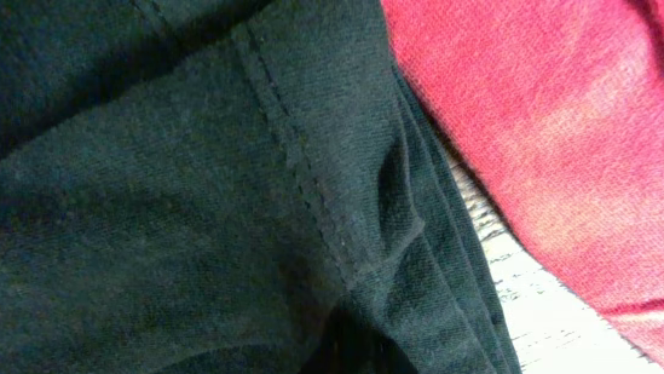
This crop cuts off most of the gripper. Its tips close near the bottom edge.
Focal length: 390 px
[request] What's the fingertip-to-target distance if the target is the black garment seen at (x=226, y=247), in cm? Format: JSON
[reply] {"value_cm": 4.1}
